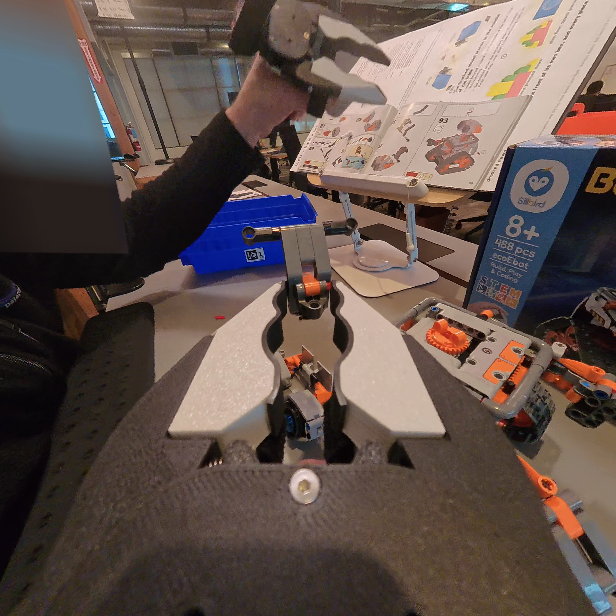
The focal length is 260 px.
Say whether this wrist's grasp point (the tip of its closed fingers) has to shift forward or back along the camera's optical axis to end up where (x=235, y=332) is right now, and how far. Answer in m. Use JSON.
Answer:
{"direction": "back", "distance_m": 0.059}

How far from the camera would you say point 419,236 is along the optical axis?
65.0 cm

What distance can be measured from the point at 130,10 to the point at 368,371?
3.081 m

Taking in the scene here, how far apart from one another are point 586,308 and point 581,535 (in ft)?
0.653

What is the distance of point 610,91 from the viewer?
13.017 feet

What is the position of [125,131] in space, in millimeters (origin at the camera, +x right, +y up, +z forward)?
(-2727, 2641, 3871)

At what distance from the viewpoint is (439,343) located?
19.4 cm

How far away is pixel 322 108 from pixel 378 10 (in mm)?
6837

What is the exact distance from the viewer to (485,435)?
62 mm

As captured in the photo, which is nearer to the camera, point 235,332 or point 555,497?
point 235,332

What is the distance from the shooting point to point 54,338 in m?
0.308

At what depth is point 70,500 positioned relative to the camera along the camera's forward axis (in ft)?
0.692

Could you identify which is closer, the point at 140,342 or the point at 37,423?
the point at 37,423

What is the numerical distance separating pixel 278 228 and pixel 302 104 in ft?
0.948

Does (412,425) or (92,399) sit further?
(92,399)

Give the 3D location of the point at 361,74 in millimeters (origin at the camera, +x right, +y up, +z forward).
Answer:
(107, 466, 516)

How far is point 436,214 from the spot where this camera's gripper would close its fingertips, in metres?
2.464

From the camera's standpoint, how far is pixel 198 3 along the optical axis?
4445mm

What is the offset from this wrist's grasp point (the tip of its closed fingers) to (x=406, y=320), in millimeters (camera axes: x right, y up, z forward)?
(83, -26, 66)

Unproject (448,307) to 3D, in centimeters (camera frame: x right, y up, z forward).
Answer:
(12.3, 0.1, 22.7)

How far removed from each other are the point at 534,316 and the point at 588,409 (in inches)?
4.88

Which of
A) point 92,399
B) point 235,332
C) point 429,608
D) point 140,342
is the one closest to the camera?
point 429,608

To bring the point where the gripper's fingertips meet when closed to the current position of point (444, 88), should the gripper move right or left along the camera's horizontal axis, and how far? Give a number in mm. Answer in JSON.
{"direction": "right", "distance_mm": 204}

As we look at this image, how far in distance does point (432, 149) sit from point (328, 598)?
1.508ft

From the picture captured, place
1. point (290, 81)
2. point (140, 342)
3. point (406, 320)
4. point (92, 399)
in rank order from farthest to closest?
point (140, 342) > point (290, 81) > point (92, 399) > point (406, 320)

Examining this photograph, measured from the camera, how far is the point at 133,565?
0.132ft

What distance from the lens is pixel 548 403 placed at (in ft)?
0.736
